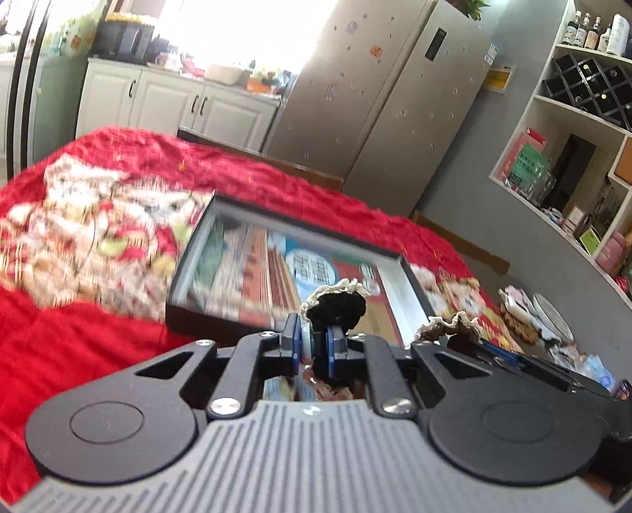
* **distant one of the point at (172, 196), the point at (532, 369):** the point at (172, 196)
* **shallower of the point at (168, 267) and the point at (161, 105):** the point at (168, 267)
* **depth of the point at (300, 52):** 68.8 inches
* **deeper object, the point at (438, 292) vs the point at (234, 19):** the point at (234, 19)
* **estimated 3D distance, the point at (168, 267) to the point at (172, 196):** 6.1 inches
